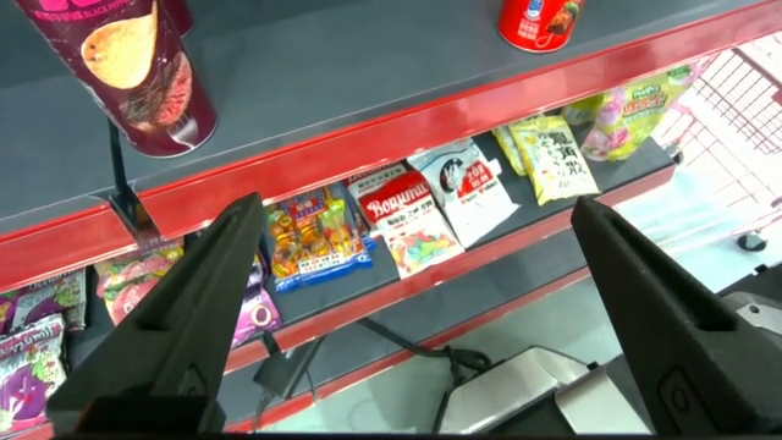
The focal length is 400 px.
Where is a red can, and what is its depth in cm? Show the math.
Position in the image: (535, 20)
Endpoints: (499, 26), (573, 26)
Size in pixels = 573 - 499 = 74 px
Actual size: about 6.2 cm
Depth = focal length * actual size / size in pixels = 400 * 6.2 / 74 = 33.5 cm
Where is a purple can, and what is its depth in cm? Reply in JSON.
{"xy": [115, 40], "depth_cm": 21.1}
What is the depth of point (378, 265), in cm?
69.1
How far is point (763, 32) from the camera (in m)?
0.417
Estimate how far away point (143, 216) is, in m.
0.291
